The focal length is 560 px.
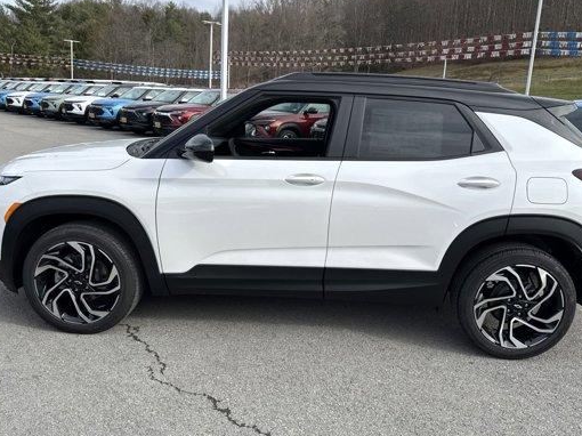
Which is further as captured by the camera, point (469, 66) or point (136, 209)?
point (469, 66)

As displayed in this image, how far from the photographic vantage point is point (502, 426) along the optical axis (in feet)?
9.59

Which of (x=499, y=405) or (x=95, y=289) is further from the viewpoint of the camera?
(x=95, y=289)

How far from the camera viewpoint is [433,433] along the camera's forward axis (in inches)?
112

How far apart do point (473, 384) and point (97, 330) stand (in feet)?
7.96

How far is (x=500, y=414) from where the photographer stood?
302 cm

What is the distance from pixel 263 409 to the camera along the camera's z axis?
3008 mm

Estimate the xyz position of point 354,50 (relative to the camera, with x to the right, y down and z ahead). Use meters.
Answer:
(7.57, -19.99, 66.49)

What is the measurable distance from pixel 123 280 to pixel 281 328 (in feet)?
3.73

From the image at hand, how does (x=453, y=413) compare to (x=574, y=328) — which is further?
(x=574, y=328)

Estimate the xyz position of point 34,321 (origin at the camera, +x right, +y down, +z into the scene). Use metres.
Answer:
(-1.81, 0.73, 3.99)

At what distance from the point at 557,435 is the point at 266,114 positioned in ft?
23.7

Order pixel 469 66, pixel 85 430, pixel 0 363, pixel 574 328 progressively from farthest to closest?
pixel 469 66 > pixel 574 328 > pixel 0 363 > pixel 85 430

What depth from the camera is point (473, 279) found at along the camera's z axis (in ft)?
11.6

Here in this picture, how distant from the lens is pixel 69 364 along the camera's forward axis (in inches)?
134

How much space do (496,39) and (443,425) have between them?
149ft

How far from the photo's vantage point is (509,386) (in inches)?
130

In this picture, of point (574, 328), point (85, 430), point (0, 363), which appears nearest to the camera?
point (85, 430)

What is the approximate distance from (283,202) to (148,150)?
3.40ft

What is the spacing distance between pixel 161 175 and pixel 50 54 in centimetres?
8120

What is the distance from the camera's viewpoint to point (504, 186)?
342cm

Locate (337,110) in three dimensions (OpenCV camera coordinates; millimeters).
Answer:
(300, -700, 3619)

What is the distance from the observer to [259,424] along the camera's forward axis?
2.88 metres
